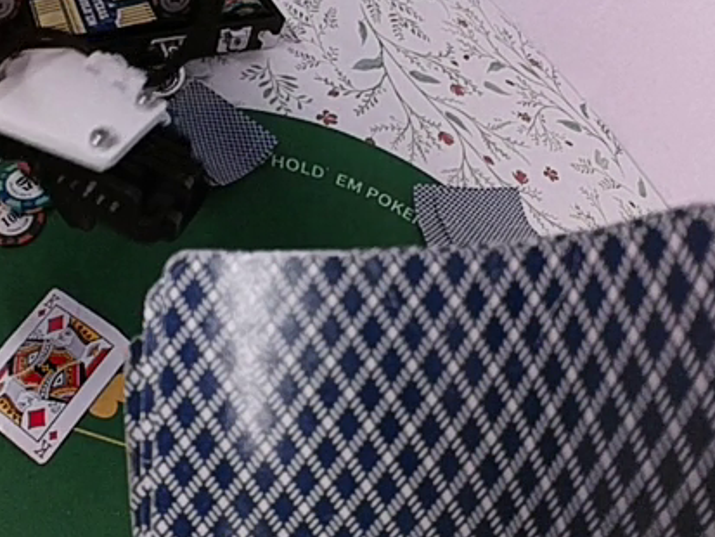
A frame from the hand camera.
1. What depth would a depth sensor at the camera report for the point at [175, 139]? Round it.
~7 inches.
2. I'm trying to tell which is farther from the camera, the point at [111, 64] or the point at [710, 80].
The point at [710, 80].
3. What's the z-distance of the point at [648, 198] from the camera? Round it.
~22 inches.
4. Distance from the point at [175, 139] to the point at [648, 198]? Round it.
~21 inches.
